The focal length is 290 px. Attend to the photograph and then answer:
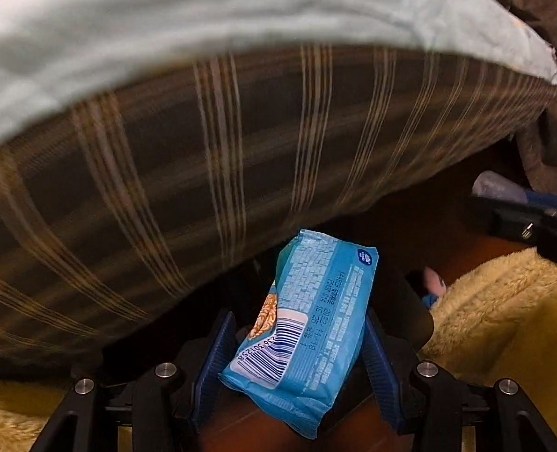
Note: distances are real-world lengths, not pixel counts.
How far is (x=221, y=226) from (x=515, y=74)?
0.304 metres

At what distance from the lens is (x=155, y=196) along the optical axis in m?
0.102

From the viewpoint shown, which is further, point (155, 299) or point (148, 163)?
point (155, 299)

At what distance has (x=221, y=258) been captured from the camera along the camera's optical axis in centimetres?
16.3

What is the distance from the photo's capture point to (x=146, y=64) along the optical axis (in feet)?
0.228

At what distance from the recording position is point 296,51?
90 mm

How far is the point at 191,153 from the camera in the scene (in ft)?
0.321

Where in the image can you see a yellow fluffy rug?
[521, 329]

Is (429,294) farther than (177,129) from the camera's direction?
Yes

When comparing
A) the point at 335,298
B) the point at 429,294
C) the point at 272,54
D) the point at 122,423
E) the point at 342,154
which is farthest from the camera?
the point at 429,294

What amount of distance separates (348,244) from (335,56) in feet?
0.277

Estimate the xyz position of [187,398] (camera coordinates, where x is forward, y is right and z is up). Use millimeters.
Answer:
(66, -26, -47)

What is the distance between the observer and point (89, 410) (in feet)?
0.170

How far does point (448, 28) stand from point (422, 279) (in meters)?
0.457

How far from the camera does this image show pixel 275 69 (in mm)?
92

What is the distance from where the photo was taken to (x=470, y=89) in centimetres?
16.3

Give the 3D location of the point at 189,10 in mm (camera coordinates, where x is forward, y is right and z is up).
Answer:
(68, -29, 68)

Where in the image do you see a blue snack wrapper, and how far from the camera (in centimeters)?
(307, 329), 10.0 centimeters

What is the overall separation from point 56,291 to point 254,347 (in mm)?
97
